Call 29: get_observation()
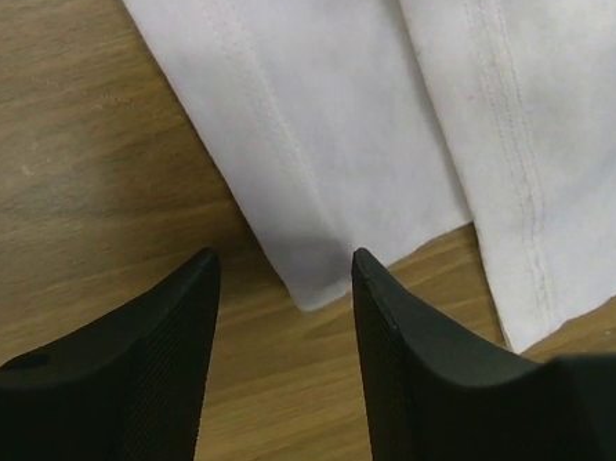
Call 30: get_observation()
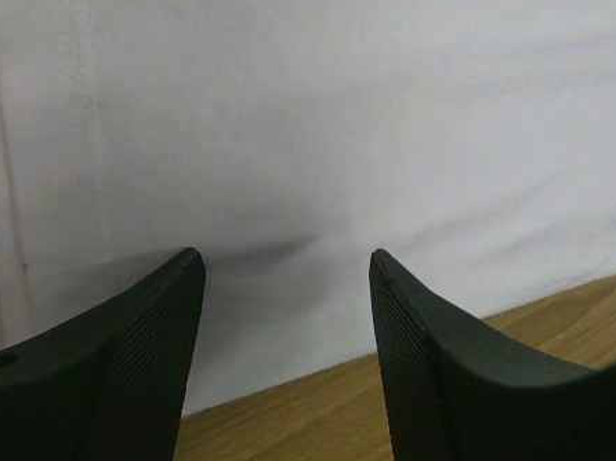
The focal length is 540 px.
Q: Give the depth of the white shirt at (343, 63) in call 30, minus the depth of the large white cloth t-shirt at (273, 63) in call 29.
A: 0.024 m
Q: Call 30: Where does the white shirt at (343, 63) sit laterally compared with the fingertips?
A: Right by 0.018 m
